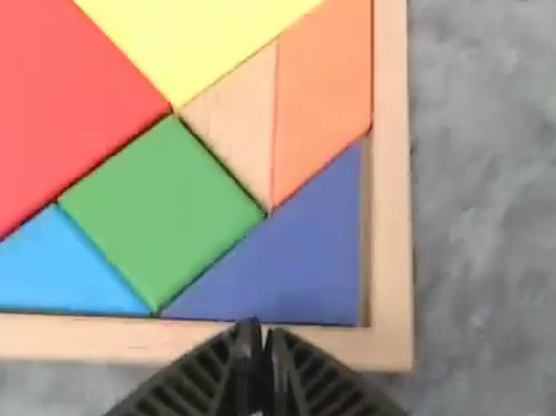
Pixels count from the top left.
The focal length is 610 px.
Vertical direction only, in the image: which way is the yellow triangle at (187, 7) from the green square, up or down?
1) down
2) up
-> 2)
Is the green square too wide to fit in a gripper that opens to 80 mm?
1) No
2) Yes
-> 1)
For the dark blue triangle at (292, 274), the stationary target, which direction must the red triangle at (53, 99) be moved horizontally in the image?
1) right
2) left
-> 1)
